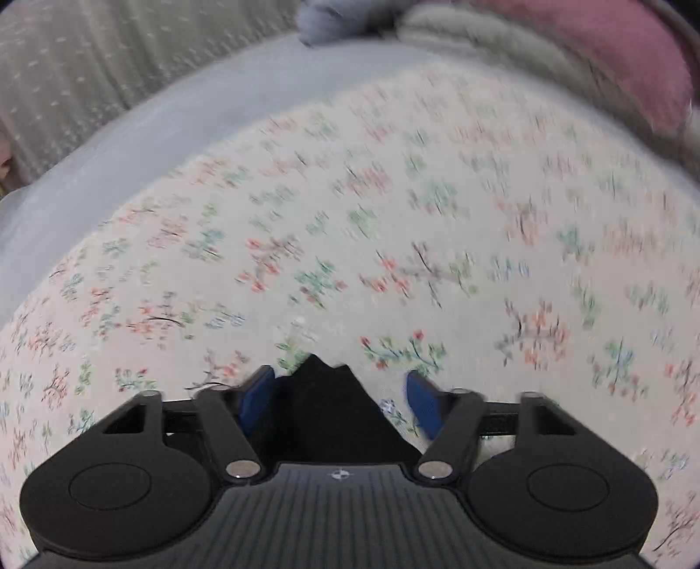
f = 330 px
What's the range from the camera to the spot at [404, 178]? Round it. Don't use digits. twenty-nine centimetres
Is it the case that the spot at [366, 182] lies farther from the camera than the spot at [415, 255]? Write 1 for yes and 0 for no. 1
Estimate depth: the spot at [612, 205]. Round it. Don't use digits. twenty-three centimetres
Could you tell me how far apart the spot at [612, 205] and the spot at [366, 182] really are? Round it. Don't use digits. twenty-six centimetres
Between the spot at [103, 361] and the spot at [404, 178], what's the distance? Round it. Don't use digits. thirty-three centimetres
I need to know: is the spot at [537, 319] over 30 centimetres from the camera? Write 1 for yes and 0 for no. 0
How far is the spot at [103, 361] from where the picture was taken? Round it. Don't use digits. twenty-four centimetres
